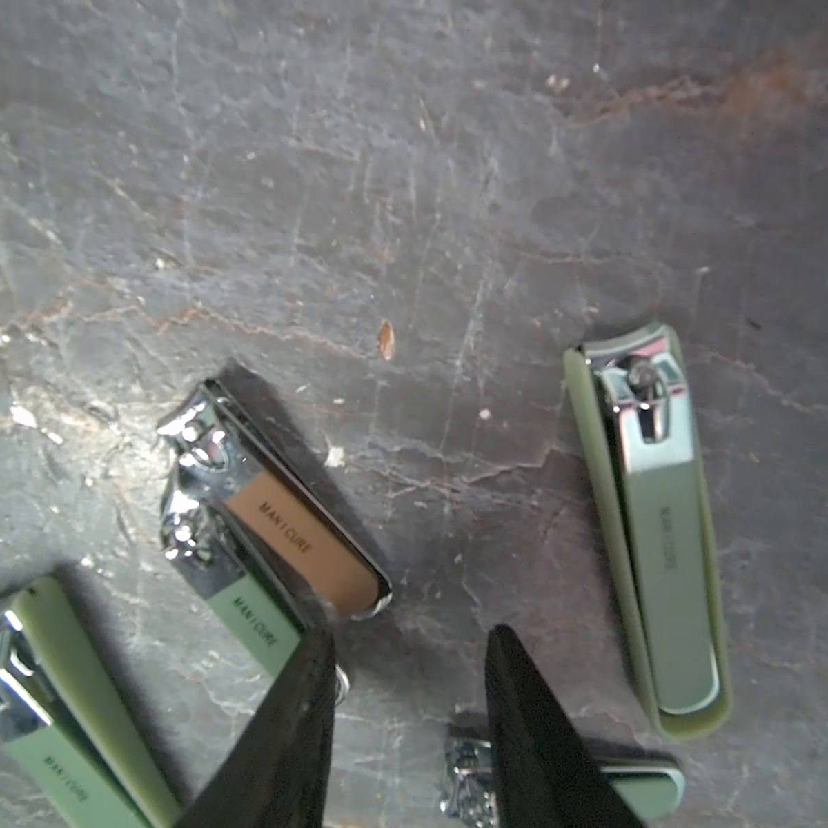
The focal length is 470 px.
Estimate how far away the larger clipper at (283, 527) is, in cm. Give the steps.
True size ≈ 5.5 cm
Endpoints: (180, 407), (362, 618)
Size in pixels = √((362 - 180)² + (618 - 407)²) = 279 px
Depth = focal length · true size / size in pixels = 470 · 5.5 / 279 = 9.3 cm
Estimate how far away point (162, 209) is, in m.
0.089
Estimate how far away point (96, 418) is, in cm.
9.6
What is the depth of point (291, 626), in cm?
9.6
